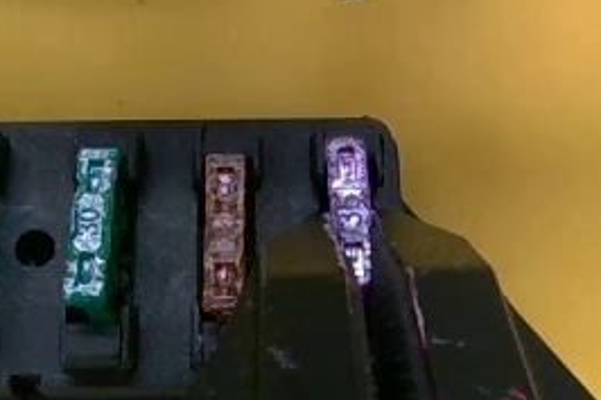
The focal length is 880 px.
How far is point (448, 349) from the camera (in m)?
0.070
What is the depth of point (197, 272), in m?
0.106
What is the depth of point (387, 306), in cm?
8.1
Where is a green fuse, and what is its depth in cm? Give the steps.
Pixel: (96, 236)
Edges: (91, 322), (97, 148)
Span in the image = √((97 - 91)² + (322 - 148)²) = 174 px
Actual span ≈ 2.0 cm
Distance from the camera = focal length · actual span / span in the image = 880 · 2.0 / 174 = 10.1 cm
